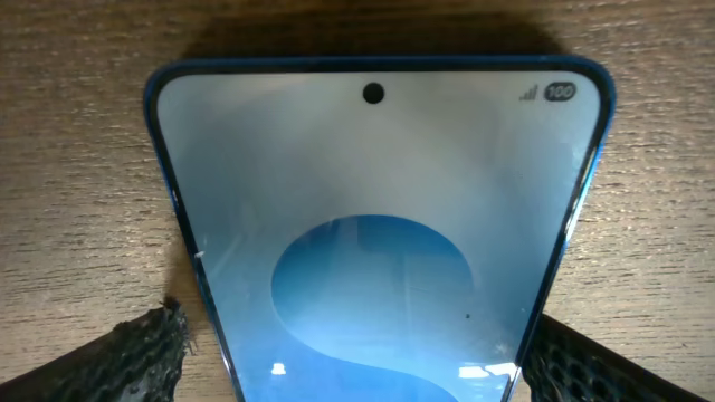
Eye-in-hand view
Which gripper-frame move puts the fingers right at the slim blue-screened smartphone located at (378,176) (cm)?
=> right by 0.4 cm, up by 4.8 cm and back by 1.1 cm
